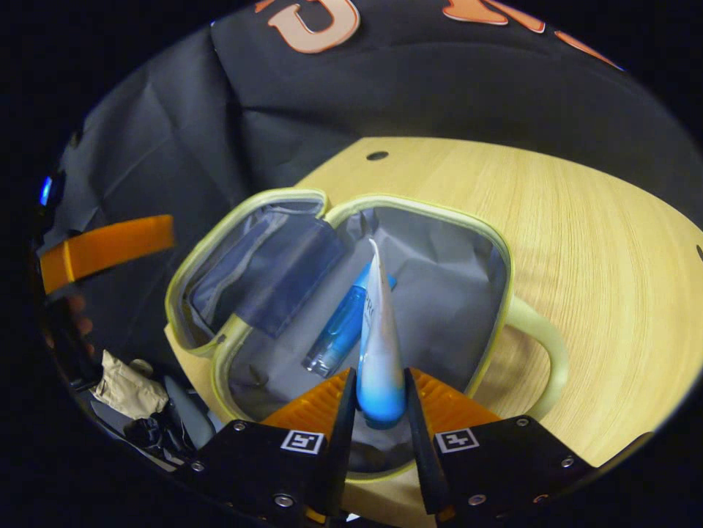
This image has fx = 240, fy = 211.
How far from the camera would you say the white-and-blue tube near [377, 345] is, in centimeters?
Its depth is about 11.1 centimeters.

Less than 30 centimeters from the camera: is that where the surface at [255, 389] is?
Yes

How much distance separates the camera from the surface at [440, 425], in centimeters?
The surface at [440, 425] sits about 6.7 centimeters away.

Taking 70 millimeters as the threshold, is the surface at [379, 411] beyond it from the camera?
Yes

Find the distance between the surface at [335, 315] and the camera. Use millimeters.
Depth: 246 millimeters.

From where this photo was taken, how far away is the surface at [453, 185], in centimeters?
The surface at [453, 185] sits about 34.1 centimeters away.

